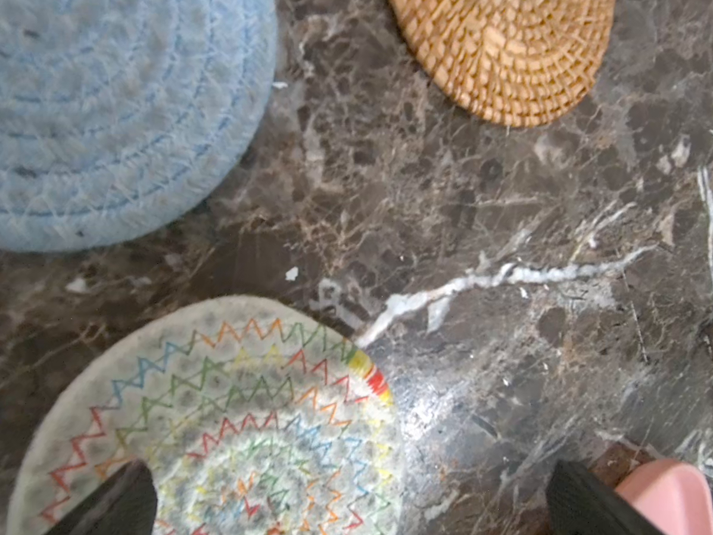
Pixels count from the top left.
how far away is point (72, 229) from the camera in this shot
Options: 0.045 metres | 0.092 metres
0.092 metres
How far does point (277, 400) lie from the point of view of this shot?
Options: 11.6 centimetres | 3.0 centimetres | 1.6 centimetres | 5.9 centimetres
11.6 centimetres
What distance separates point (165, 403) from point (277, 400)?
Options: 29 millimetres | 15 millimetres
29 millimetres
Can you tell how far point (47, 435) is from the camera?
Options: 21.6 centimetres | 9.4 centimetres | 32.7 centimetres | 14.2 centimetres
9.4 centimetres
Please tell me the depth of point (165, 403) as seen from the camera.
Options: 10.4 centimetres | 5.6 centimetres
10.4 centimetres
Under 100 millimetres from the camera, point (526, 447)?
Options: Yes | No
No
